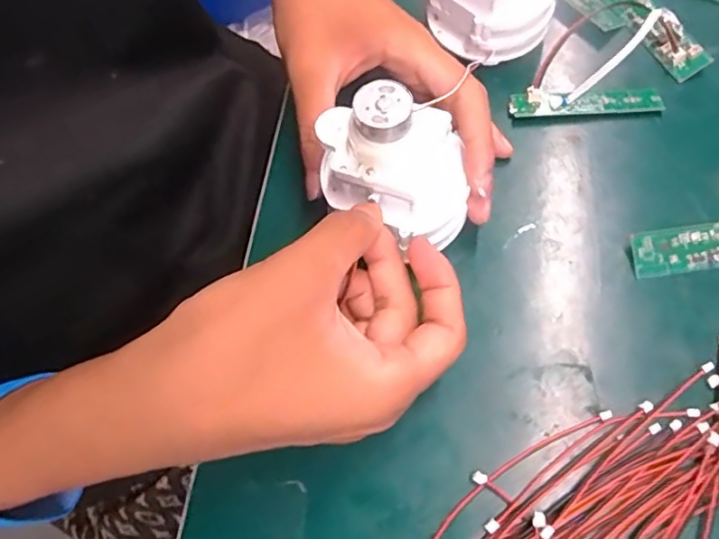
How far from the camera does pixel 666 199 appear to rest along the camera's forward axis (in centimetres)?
29.6

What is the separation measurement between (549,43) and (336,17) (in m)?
0.136

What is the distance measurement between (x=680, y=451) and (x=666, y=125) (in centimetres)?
17.5

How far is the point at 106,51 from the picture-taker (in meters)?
0.291

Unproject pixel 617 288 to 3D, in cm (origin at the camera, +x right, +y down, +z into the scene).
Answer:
(12.6, 0.9, 28.4)

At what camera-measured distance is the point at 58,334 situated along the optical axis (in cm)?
30.3

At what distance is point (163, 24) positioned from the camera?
0.315 metres

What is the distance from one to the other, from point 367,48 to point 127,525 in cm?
33.6

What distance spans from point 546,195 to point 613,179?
3.7cm

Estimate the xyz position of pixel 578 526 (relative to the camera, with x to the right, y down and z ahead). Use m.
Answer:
(0.089, 0.104, 0.243)

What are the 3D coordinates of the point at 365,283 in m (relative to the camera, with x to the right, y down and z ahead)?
(0.003, 0.006, 0.263)

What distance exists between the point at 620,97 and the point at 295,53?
181mm

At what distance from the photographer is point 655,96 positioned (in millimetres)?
321

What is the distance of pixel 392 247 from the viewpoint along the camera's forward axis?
26.0cm

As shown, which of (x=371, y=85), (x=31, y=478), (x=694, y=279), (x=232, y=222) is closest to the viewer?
(x=31, y=478)

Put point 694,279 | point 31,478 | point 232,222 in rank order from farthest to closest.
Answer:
point 232,222, point 694,279, point 31,478

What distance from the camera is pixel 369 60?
11.13 inches

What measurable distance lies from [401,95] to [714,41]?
23.1 cm

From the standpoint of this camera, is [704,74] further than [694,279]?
Yes

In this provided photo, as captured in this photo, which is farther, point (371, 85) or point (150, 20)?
point (150, 20)

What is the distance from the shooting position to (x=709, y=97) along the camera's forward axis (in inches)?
12.62

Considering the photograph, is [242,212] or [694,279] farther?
[242,212]

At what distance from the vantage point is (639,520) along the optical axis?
0.240 m
